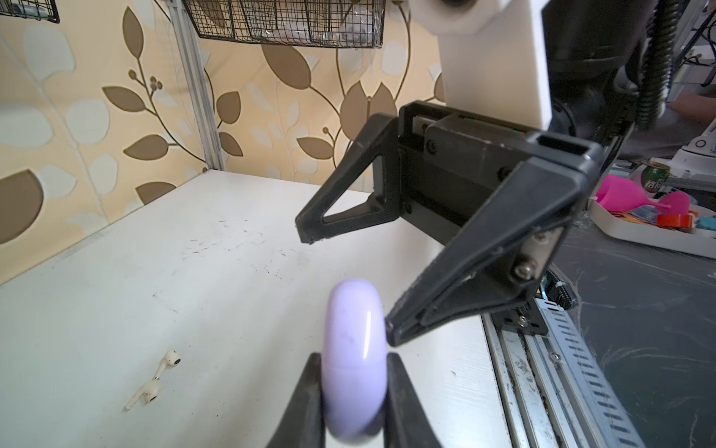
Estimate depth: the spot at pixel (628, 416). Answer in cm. I'd say 27.9 centimetres.
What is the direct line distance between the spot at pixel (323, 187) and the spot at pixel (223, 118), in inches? About 30.3 inches.
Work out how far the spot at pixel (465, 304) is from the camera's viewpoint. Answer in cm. About 10.5 centimetres from the camera.
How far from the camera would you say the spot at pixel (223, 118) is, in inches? The camera is 29.2 inches from the spot at pixel (223, 118).
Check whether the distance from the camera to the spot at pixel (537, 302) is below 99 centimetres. yes
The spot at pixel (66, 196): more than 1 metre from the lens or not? no
